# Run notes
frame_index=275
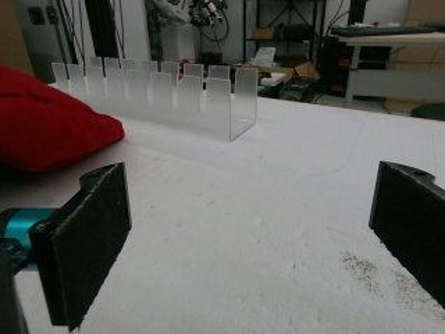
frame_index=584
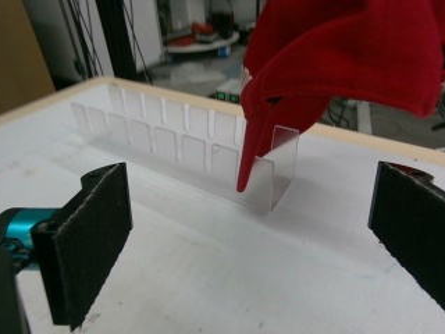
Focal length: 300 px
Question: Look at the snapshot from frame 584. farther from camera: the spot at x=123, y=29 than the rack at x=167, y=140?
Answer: yes

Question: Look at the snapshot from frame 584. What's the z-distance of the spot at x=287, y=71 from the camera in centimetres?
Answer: 18.4 centimeters.

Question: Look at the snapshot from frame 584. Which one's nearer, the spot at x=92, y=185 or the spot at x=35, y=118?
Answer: I'd say the spot at x=92, y=185.

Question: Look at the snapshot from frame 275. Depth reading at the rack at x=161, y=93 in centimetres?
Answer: Estimated at 35.0 centimeters.

